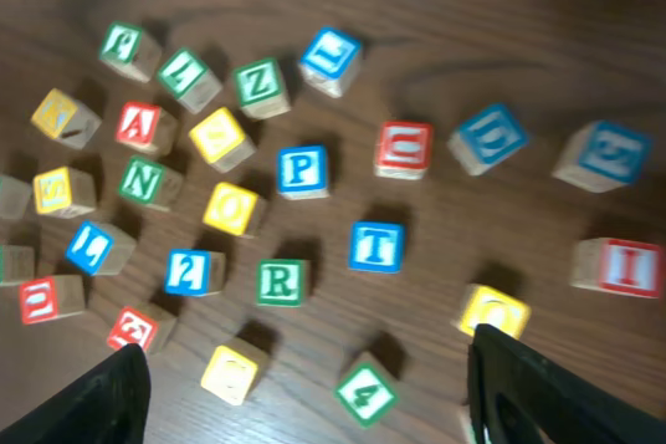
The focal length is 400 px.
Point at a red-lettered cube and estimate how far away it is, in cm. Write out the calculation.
Pixel: (406, 137)
Edge pixels: (400, 178), (406, 123)
Size in the image = √((406 − 400)² + (178 − 123)²) = 55 px
Actual size ≈ 3.6 cm
Distance from the camera = focal length × actual size / size in the image = 400 × 3.6 / 55 = 26.2 cm
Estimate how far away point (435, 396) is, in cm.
26.4
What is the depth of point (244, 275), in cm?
29.8
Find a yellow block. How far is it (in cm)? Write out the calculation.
Pixel: (216, 134)
Edge pixels: (198, 148), (236, 122)
Size in the image = √((236 − 198)² + (148 − 122)²) = 46 px
Actual size ≈ 3.2 cm
Distance from the camera = focal length × actual size / size in the image = 400 × 3.2 / 46 = 27.8 cm
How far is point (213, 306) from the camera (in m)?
0.30
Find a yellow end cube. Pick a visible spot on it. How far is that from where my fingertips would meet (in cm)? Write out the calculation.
Where the fingertips would meet: at (295, 370), depth ≈ 9.5 cm
Yellow end cube: at (56, 111), depth ≈ 31.0 cm
Ahead = object depth − fingertip depth = 31.0 − 9.5 = 21.5 cm
Right of the fingertips ≈ -18.6 cm
Down from the fingertips ≈ -12.1 cm
Total distance = √(ahead² + right² + down²) = √(21.5² + (-18.6)² + (-12.1)²) = 30.9 cm
